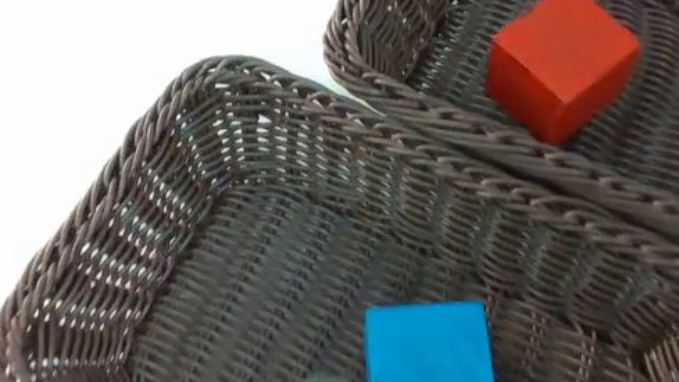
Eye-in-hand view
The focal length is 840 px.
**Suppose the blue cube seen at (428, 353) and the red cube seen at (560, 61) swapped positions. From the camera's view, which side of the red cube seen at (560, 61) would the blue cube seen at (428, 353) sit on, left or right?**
right

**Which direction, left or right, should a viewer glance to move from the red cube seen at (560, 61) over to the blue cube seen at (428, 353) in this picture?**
left

